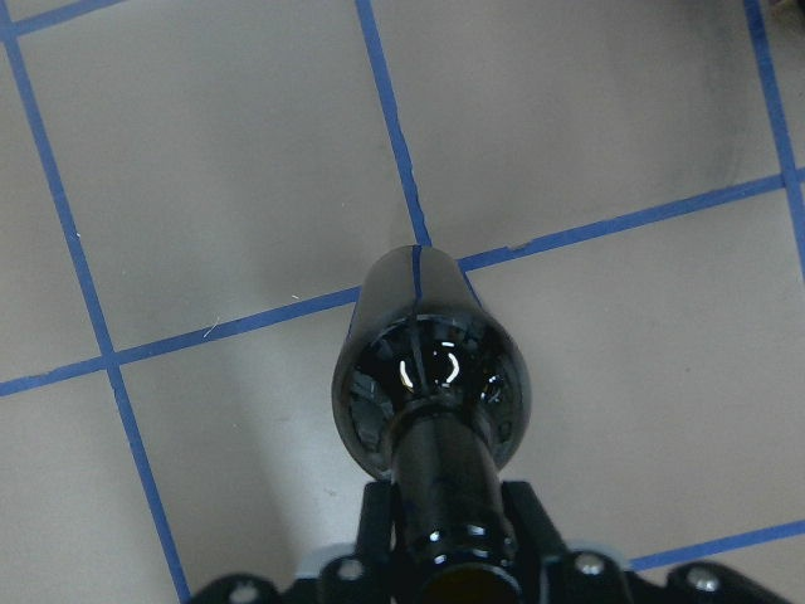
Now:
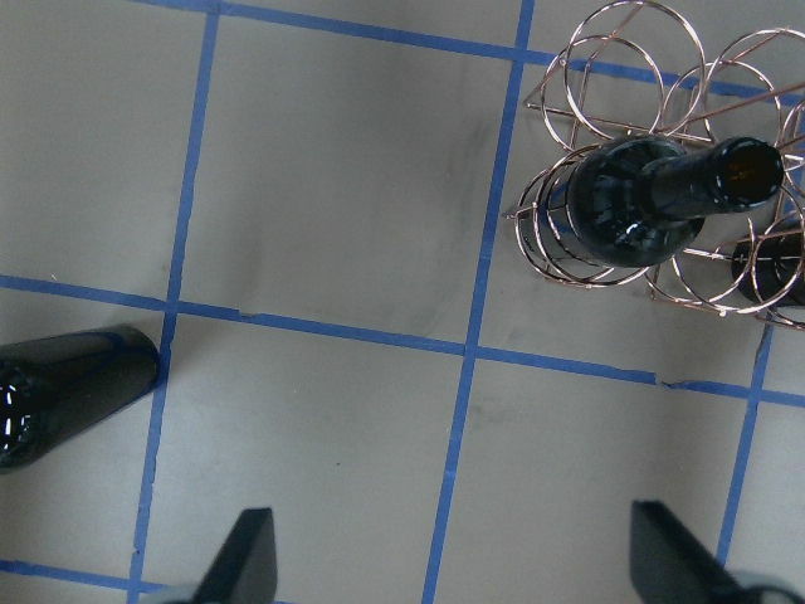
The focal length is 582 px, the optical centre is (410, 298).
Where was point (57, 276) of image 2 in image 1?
[298, 295]
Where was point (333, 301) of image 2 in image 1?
[609, 190]
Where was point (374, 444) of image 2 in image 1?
[719, 331]
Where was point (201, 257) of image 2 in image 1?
[443, 206]
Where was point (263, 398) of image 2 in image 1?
[573, 332]
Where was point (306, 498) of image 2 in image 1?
[666, 423]
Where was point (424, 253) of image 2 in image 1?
[692, 89]
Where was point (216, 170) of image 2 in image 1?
[420, 102]
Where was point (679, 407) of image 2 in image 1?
out of view
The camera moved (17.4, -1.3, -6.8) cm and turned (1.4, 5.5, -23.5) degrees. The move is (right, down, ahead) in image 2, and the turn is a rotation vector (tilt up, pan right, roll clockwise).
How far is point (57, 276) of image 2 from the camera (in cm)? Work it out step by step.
In image 1: (298, 295)
Lens distortion: small
Without the rotation = (298, 295) rotated by (-1.4, -5.5, 23.5) degrees = (248, 252)
Parallax in x = 248 - 57 = 191 px
Pixels from centre = 248 - 410 = -162 px
Depth = (focal length * move right - pixels from centre * move ahead) / parallax = (582 * 17.4 - (-162) * (-6.8)) / 191 = (10126.8 - 1101.6) / 191 = 9025.2 / 191 = 47.3 cm
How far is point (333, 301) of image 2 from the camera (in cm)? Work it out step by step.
In image 1: (609, 190)
Lens distortion: small
Without the rotation = (609, 190) rotated by (-1.4, -5.5, 23.5) degrees = (572, 281)
Parallax in x = 572 - 333 = 239 px
Pixels from centre = 572 - 410 = 162 px
Depth = (focal length * move right - pixels from centre * move ahead) / parallax = (582 * 17.4 - 162 * (-6.8)) / 239 = (10126.8 - (-1101.6)) / 239 = 11228.4 / 239 = 47.0 cm
